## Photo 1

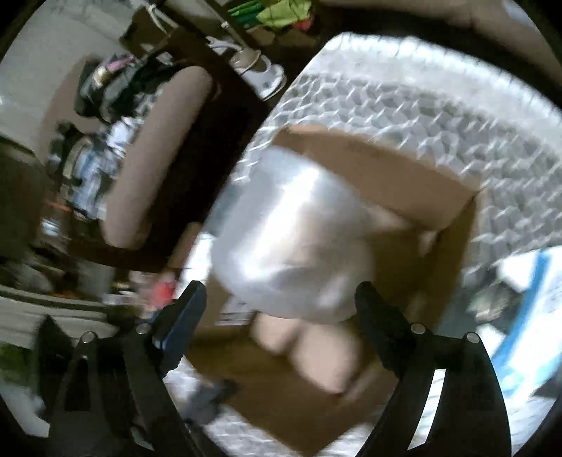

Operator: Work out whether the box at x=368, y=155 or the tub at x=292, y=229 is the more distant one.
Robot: The box
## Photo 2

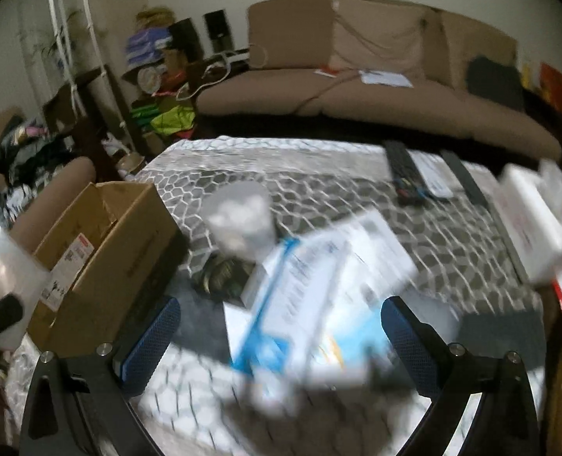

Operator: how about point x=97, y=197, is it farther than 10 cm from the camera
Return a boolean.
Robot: True
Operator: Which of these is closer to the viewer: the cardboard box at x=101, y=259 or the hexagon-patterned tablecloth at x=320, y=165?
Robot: The cardboard box
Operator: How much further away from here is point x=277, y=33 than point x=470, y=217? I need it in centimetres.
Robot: 77.2 cm
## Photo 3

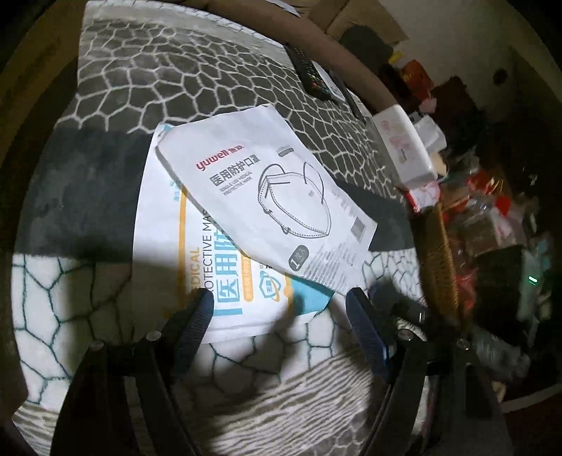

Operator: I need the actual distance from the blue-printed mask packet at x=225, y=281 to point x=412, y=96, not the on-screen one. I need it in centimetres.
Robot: 154.6 cm
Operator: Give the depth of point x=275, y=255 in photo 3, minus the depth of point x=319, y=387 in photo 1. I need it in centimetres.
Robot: -4.8 cm
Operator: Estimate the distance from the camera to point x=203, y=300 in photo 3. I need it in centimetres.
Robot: 10.1 cm
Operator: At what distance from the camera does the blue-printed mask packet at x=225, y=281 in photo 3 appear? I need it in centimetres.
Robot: 12.9 cm
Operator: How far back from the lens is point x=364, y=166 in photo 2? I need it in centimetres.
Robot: 40.4 cm
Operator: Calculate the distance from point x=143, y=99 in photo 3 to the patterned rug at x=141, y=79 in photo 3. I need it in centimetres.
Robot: 3.1 cm
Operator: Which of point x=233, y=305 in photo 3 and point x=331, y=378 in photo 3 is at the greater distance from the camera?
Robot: Point x=331, y=378 in photo 3
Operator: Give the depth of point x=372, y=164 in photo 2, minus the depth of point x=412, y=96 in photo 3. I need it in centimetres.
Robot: -58.3 cm
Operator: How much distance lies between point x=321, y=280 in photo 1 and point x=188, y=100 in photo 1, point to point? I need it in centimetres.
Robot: 71.8 cm
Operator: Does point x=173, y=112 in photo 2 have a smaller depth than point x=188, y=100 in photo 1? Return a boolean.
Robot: False
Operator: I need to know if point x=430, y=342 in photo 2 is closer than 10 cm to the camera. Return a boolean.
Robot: True
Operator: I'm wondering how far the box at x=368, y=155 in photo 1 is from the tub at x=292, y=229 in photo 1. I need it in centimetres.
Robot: 8.5 cm
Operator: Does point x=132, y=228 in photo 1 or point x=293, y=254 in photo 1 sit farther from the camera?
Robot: Point x=132, y=228 in photo 1
